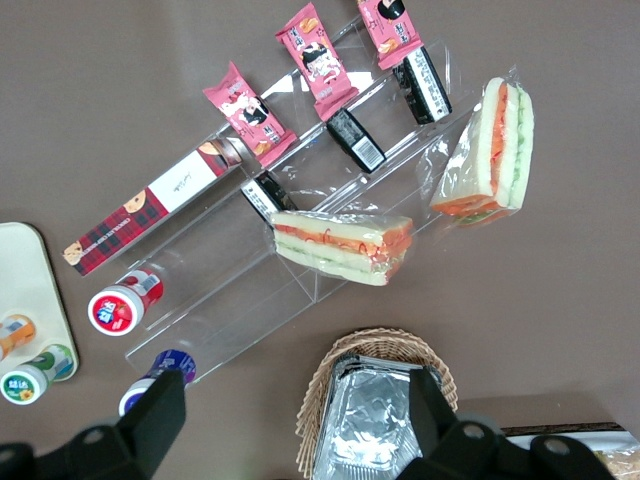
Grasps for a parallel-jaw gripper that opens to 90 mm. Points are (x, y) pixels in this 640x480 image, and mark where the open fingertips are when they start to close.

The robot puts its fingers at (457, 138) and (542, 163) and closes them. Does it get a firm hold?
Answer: Yes

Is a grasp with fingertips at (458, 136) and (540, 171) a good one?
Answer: Yes

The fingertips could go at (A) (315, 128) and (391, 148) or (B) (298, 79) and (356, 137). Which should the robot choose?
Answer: A

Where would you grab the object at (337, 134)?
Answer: [[336, 157], [372, 126]]

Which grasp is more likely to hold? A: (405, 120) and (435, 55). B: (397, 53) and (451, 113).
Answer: A

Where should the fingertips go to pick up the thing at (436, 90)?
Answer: [[400, 102], [442, 78]]

